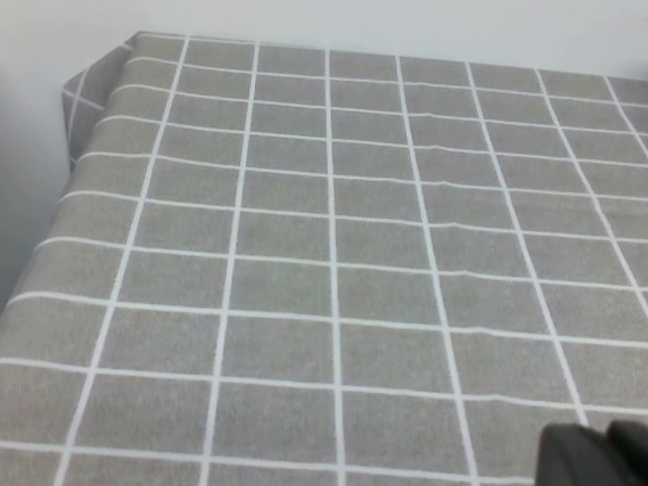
- quick check: the spot at pixel 624,197 or the spot at pixel 96,357 closer to cam?
- The spot at pixel 96,357, I think.
- Is the spot at pixel 194,372 less than 570 millimeters out from the lens? Return a boolean.
- True
- What's the distance to the spot at pixel 468,181 from the camera position?
- The camera is 469 millimeters from the spot at pixel 468,181.
- Is the spot at pixel 627,98 nearer than 340 millimeters to the camera or not? Return a boolean.
- False
- I want the one farther from the camera, the spot at pixel 254,211 or the spot at pixel 611,369.
- That would be the spot at pixel 254,211.
